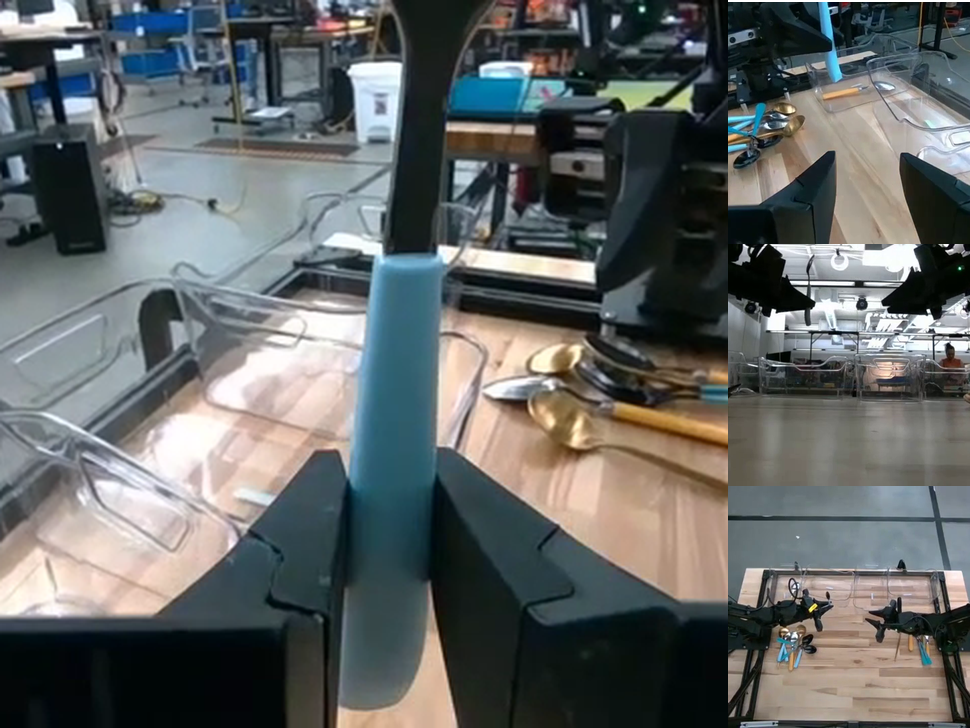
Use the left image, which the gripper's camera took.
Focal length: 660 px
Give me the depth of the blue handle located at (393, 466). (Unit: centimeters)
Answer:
9.1 cm
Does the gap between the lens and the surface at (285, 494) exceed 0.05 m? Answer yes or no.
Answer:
yes
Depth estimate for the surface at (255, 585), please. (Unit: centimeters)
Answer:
6.2 cm
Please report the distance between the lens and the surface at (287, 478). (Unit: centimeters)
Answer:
42.9 cm
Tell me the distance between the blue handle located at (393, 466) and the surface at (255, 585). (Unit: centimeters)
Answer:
3.3 cm
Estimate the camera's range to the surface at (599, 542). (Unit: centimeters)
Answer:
38.2 cm
